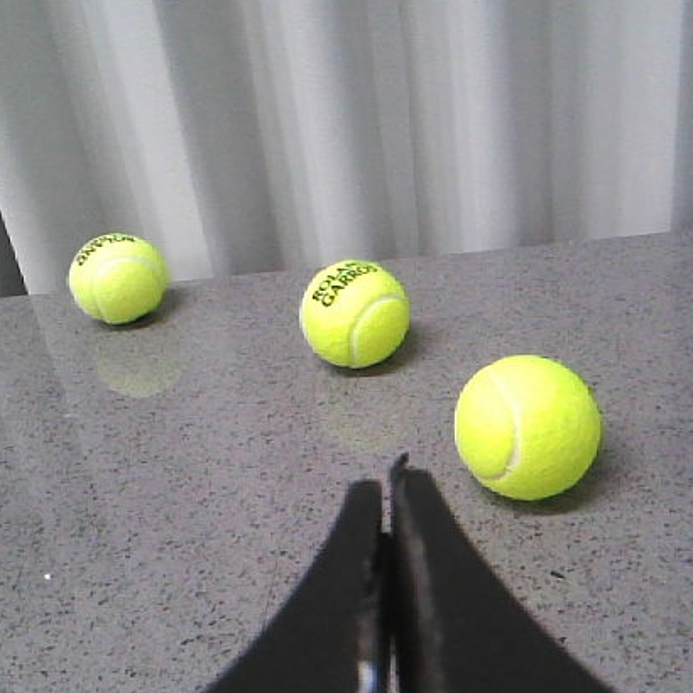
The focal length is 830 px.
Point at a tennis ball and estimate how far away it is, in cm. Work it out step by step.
Position in the image: (526, 418)
Edge pixels: (455, 427), (600, 427)
Size in the image = 600 - 455 = 145 px
True size ≈ 6.6 cm
Distance from the camera = focal length · true size / size in the image = 830 · 6.6 / 145 = 37.8 cm
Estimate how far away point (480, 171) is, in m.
0.663
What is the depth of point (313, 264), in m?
0.716
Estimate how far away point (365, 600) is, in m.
0.082
